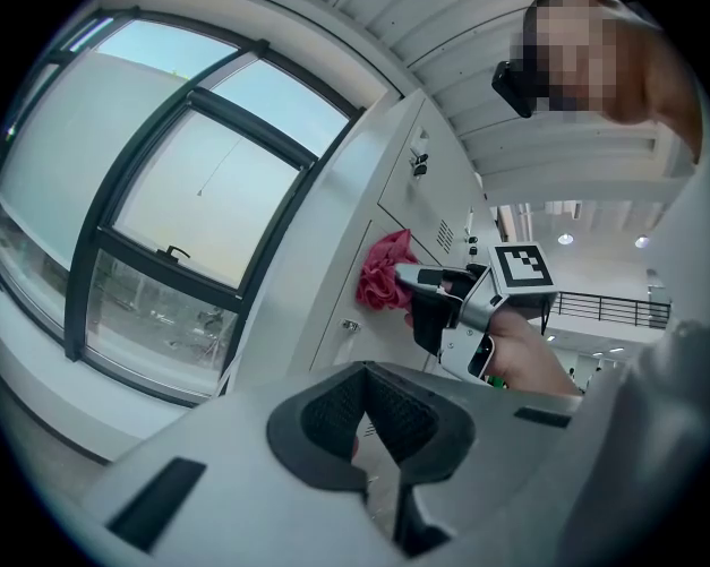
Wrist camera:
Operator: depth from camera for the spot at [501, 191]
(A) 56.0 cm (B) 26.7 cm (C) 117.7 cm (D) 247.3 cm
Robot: C
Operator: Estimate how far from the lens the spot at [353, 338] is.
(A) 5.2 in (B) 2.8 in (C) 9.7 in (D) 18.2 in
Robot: C
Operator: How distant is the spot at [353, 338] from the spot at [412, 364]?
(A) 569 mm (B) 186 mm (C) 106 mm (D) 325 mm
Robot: B
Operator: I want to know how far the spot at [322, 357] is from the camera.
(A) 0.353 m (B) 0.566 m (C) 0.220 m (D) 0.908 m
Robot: C
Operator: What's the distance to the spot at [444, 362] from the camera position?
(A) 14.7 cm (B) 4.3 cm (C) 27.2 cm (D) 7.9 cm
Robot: A
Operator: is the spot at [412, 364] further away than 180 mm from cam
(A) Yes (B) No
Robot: A
